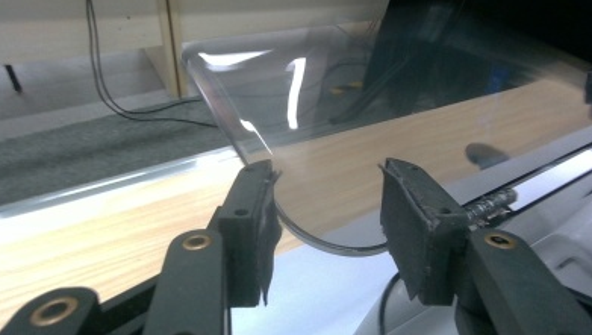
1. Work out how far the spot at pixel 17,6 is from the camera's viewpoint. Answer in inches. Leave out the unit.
35.1
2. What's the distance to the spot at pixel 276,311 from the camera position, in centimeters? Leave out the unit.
17.4
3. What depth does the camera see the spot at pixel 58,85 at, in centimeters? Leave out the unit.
131.7
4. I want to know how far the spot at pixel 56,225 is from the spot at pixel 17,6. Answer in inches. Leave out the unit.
40.3
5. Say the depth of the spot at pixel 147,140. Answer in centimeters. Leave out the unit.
119.6
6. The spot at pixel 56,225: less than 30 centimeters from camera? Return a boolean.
true
